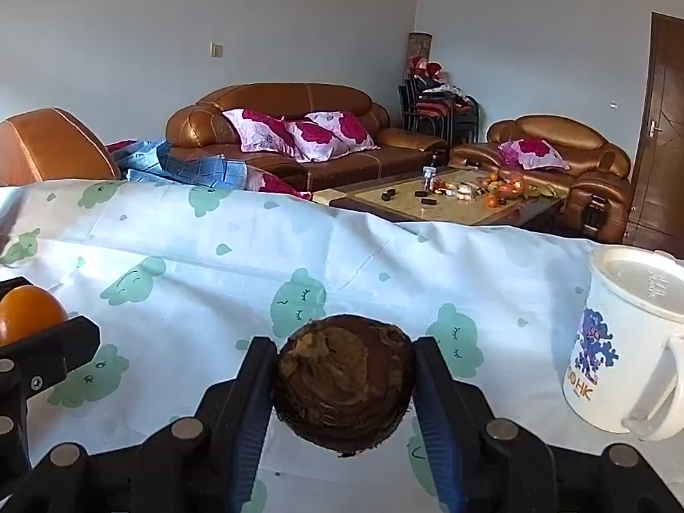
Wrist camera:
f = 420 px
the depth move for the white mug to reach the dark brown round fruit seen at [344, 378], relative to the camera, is closer
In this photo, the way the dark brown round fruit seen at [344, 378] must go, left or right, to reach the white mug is right.
